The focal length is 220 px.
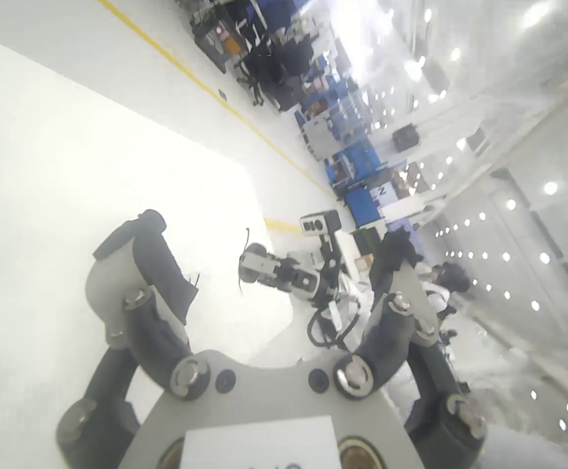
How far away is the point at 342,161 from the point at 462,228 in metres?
3.595

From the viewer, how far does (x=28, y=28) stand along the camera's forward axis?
0.955 metres

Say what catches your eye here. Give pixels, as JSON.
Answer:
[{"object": "tie", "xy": [248, 233]}]

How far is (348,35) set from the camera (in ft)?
15.960

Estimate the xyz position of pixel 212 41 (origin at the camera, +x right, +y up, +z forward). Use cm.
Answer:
(-81.3, 218.3, 235.0)

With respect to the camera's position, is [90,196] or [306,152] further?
[306,152]

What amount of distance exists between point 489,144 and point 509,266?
104.50 inches

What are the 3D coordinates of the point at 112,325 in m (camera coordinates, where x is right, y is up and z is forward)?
(-0.059, -0.031, 0.075)

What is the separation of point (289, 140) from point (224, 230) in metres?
4.055

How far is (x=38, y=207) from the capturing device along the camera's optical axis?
0.278 metres

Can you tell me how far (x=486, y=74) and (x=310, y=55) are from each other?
3498 mm

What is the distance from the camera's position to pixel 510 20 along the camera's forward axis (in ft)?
10.746

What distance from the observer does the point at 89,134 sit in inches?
14.35

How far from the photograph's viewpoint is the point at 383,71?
5.177m

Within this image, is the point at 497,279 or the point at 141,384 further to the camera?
the point at 497,279

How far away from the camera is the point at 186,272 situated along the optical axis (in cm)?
43.9

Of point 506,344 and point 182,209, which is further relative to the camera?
point 506,344

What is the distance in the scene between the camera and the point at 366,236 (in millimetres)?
3157
